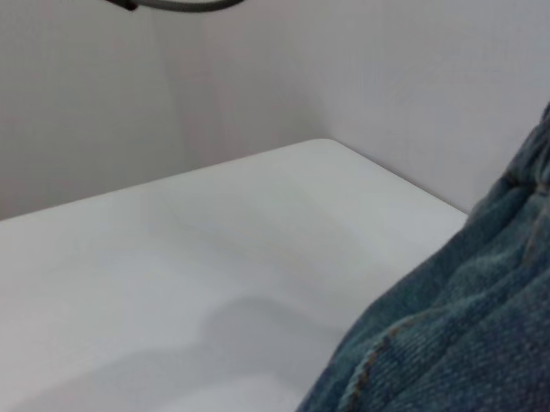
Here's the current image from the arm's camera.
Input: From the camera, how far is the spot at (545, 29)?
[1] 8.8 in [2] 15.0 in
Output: 2
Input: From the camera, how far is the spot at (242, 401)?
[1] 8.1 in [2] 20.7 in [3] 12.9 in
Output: 3
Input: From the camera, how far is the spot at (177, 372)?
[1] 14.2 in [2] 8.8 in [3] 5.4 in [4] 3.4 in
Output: 1
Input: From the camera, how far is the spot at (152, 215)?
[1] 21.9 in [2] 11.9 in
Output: 1
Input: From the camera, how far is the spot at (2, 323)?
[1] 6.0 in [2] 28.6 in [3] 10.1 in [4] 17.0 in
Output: 4
